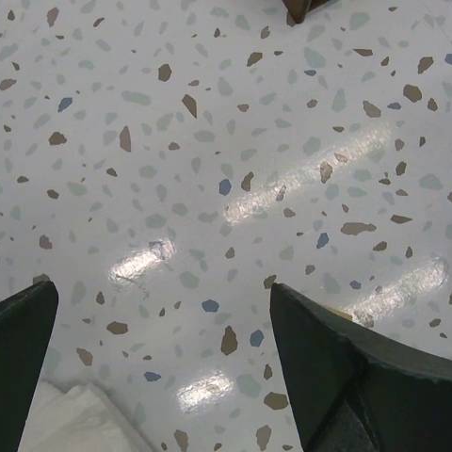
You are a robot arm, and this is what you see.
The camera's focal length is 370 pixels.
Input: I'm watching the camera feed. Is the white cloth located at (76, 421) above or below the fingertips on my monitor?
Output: below
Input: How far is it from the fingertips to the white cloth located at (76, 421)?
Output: approx. 9.7 inches
